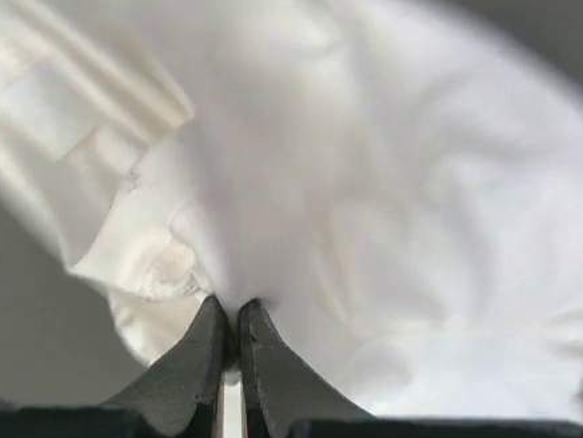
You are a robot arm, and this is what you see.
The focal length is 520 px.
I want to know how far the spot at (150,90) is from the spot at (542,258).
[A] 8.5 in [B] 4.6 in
[A] 8.5 in
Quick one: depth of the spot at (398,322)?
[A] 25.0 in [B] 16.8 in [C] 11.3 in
[C] 11.3 in
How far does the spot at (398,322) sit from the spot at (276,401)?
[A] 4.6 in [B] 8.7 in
[B] 8.7 in
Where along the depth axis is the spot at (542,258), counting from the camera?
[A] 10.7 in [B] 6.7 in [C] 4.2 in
[A] 10.7 in
